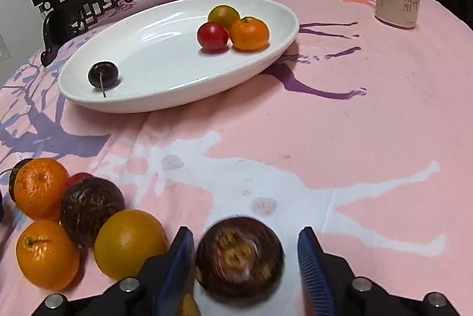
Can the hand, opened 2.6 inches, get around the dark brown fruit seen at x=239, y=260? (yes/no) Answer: Yes
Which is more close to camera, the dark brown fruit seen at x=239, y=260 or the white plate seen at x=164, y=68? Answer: dark brown fruit
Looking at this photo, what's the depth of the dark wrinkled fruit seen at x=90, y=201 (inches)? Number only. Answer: 4.5
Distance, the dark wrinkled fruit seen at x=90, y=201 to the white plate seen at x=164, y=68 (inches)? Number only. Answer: 6.7
